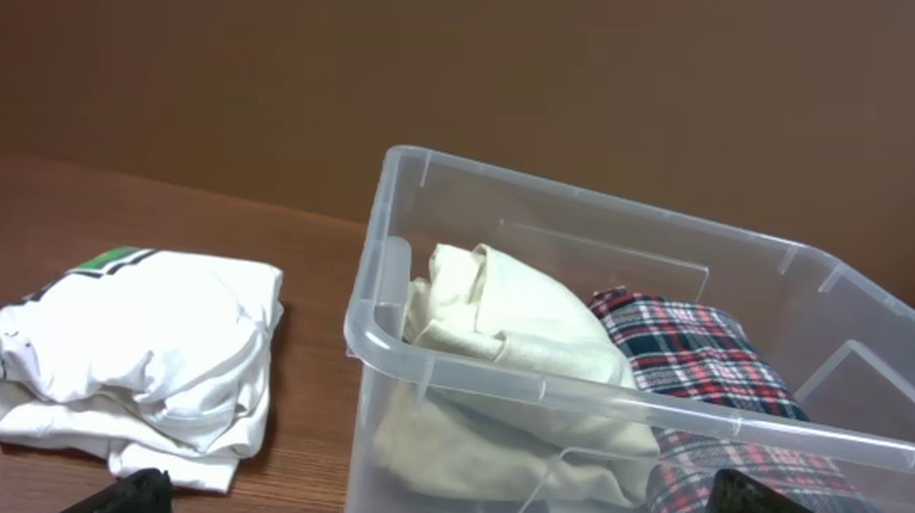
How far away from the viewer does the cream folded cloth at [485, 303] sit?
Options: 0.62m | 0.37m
0.37m
